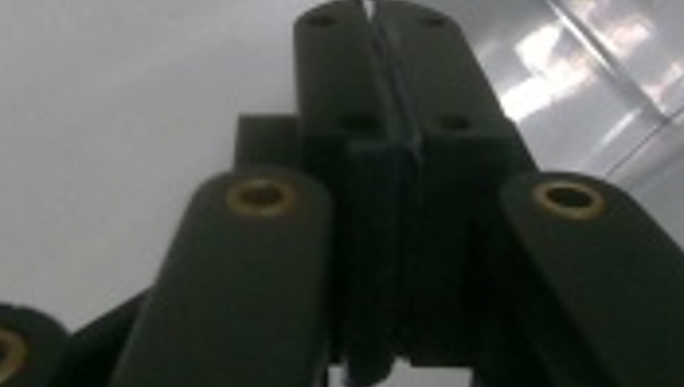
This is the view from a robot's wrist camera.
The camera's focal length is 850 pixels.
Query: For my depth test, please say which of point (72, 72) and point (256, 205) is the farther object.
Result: Point (72, 72)
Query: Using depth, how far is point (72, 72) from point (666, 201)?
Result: 0.118m
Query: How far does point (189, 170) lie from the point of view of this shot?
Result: 0.157m
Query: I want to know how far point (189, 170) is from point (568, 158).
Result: 0.074m
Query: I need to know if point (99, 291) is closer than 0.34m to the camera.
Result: Yes
